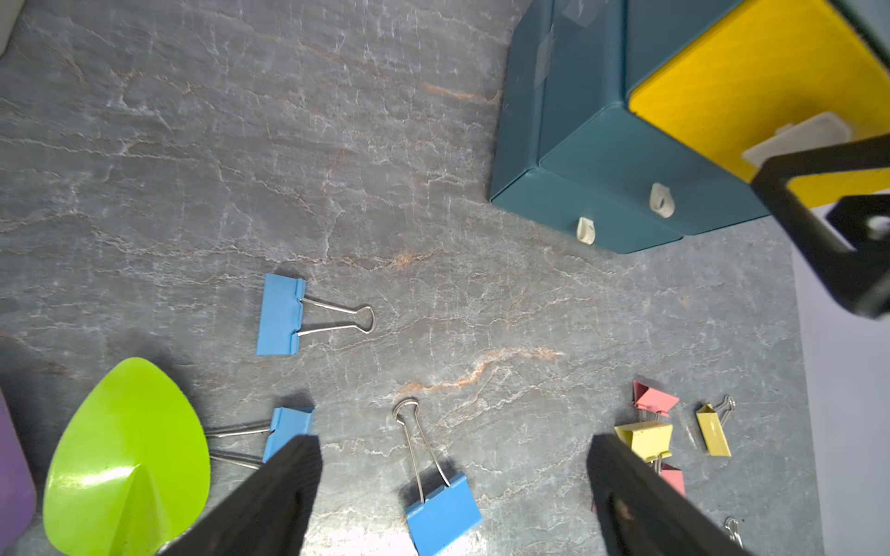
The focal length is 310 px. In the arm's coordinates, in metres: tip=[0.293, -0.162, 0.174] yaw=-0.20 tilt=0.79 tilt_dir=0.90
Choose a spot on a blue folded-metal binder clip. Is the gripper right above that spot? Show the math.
Blue folded-metal binder clip: pixel (292, 421)
Spot straight below the gripper: (360, 388)
Gap right in the image ≈ -0.046 m
Gap up in the image ≈ -0.016 m
Image right, in the arm's axes = (cos(yaw), sin(yaw)) = (cos(-0.20), sin(-0.20)) = (0.980, -0.199)
Image up, in the arm's axes = (-sin(yaw), cos(yaw)) = (0.199, 0.980)
Move = gap right * image right + gap up * image up = -0.046 * (0.980, -0.199) + (-0.016) * (0.199, 0.980) = (-0.048, -0.007) m
New position = tip + move = (0.293, -0.162) + (-0.048, -0.007) = (0.245, -0.169) m
Distance to move = sqrt((-0.048)^2 + (-0.007)^2) = 0.049 m
Lined up (within 0.02 m)? 0.049 >= 0.02, so no
